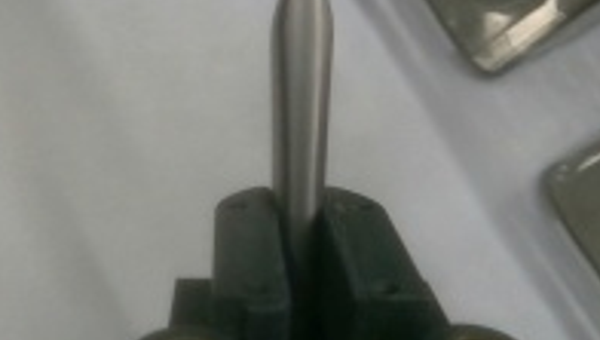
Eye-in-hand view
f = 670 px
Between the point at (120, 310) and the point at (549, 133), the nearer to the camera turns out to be the point at (120, 310).
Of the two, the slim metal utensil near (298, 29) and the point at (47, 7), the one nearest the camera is the slim metal utensil near (298, 29).
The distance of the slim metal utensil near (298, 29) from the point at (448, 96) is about 14.1 centimetres.
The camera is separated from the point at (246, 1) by 19.8 centimetres.
